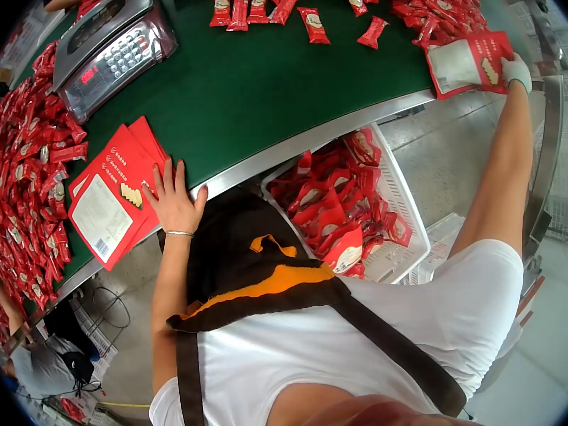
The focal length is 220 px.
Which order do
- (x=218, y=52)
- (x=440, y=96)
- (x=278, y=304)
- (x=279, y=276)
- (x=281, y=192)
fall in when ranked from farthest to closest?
(x=281, y=192)
(x=440, y=96)
(x=218, y=52)
(x=279, y=276)
(x=278, y=304)

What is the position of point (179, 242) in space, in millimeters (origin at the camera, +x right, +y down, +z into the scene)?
(-207, 59, 394)

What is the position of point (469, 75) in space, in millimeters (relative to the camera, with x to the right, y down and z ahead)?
(456, -346, 308)

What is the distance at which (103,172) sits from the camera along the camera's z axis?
0.37 meters

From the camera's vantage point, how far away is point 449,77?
0.36m

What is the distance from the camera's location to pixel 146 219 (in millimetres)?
411

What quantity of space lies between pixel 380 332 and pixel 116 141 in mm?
576

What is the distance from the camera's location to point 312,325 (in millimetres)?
190

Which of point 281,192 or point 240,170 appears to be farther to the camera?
point 281,192

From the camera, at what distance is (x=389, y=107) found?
1.483 feet

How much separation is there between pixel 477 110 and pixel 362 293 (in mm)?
2016

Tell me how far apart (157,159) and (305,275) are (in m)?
0.37

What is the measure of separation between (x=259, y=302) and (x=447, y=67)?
67.8 cm

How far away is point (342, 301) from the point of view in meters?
0.21

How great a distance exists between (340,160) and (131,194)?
77.7 centimetres

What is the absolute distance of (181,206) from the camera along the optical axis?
0.39 metres

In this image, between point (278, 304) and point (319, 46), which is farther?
point (319, 46)

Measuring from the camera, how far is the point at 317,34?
0.36m

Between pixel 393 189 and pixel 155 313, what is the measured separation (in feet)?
3.00

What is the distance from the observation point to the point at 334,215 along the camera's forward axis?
29.23 inches

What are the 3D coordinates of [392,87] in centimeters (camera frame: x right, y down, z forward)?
(30.4, -35.8, 49.0)

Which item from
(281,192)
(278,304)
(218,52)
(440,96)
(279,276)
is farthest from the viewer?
(281,192)

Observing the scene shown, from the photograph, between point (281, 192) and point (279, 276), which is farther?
point (281, 192)
